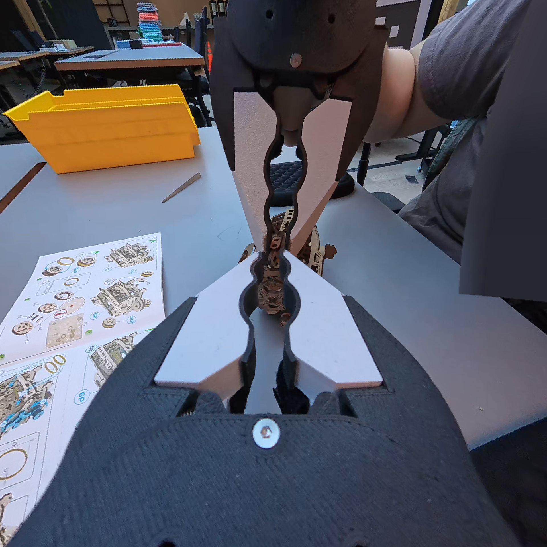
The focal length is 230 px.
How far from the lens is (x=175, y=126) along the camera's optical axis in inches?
17.64

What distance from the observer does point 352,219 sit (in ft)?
1.109

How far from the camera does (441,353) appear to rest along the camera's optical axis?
198 millimetres

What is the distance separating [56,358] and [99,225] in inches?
8.25

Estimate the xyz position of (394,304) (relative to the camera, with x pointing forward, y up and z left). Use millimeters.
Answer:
(234, -31, -123)

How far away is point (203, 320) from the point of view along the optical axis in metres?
0.085

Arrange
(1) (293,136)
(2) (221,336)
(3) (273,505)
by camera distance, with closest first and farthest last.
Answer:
(3) (273,505)
(2) (221,336)
(1) (293,136)

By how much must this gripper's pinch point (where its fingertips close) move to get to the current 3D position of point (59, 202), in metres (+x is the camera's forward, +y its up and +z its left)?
(0.222, 0.102, 0.348)

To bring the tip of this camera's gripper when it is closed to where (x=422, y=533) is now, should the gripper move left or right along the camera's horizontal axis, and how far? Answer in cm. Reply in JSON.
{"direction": "right", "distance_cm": 2.5}

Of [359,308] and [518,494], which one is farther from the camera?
[518,494]

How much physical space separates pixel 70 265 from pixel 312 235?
0.946ft

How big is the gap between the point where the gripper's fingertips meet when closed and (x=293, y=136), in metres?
0.101

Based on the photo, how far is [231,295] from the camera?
0.316 ft

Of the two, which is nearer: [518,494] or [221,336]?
[221,336]

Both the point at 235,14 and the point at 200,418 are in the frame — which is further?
the point at 235,14

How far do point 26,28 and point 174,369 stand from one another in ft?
27.286

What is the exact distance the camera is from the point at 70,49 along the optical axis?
14.611ft

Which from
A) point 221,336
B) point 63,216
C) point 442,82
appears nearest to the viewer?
point 221,336

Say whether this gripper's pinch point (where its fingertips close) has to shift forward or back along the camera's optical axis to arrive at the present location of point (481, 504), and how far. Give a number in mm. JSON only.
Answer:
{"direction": "back", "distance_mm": 109}

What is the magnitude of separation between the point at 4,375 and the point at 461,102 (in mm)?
539

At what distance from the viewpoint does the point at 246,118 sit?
0.130 m

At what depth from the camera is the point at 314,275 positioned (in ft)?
0.357

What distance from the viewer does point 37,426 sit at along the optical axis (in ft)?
0.522

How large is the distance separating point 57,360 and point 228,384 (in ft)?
0.684

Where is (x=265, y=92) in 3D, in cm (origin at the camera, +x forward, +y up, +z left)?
(12.9, 10.2, 0.5)

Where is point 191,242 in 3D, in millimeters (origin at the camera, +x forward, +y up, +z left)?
(303, 40, 109)

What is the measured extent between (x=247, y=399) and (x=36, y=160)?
0.679 meters
